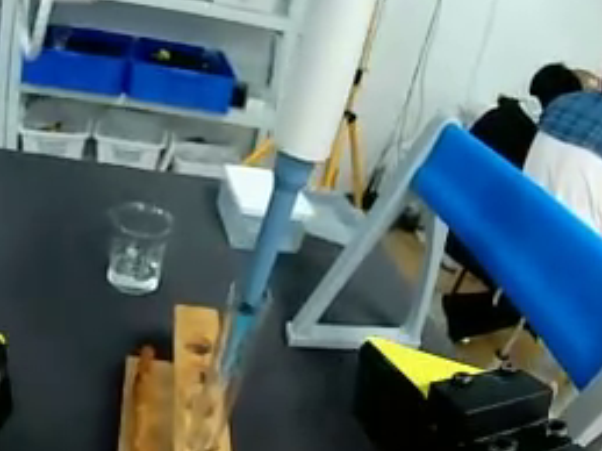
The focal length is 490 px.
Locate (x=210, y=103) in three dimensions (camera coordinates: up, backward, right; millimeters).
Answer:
(476, -1852, -347)

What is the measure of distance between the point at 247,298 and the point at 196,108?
5.675ft

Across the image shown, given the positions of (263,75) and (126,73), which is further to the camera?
(263,75)

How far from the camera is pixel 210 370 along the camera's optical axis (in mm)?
251

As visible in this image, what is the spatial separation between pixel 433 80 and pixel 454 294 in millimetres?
1373

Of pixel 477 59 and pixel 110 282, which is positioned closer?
pixel 110 282

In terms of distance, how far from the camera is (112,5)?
6.831 feet

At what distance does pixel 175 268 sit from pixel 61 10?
6.742ft

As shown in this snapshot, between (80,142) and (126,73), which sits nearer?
(126,73)

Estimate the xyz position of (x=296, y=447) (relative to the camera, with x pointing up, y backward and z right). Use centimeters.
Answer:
(-19.4, -40.1, 0.4)

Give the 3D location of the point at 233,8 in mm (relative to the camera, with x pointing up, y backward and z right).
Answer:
(837, -1755, -237)

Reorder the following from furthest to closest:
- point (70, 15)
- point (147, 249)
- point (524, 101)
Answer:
1. point (70, 15)
2. point (524, 101)
3. point (147, 249)

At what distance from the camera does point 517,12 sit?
104.23 inches

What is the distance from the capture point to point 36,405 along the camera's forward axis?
1.123 ft

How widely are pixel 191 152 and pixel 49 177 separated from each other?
1.536m

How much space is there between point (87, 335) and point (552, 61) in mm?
3323

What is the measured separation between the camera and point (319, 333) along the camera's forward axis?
53.1cm

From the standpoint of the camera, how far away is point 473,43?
105.08 inches

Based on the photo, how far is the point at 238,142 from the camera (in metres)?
2.417

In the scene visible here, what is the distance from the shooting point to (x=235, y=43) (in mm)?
2342

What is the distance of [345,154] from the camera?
274.8 cm

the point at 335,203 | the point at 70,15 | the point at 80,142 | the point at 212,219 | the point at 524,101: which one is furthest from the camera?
the point at 70,15

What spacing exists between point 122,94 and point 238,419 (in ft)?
5.349
